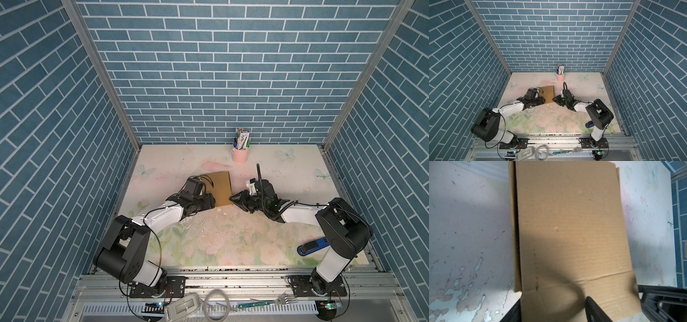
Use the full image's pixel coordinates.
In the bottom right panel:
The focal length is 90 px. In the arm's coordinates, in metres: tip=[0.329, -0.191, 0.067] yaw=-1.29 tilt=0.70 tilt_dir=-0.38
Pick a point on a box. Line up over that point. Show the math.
Box: at (568, 223)
Where the gripper would land: (553, 301)
Gap right in the image ≈ 0.012 m
Gap up in the image ≈ 0.076 m
Image right, in the arm's axes = (cos(yaw), sin(yaw)) = (cos(-1.29), sin(-1.29)) = (0.277, -0.961)
Image up, in the arm's axes = (-sin(yaw), cos(yaw)) = (0.961, 0.277)
Move = gap right × image right + gap up × image up = 0.012 × (0.277, -0.961) + 0.076 × (0.961, 0.277) = (0.076, 0.010) m
New position = tip + move = (0.329, -0.191) + (0.076, 0.010) = (0.405, -0.181) m
Length of the move = √(0.076² + 0.010²) = 0.077 m
Already lined up (within 0.02 m)? 0.077 ≥ 0.02, so no
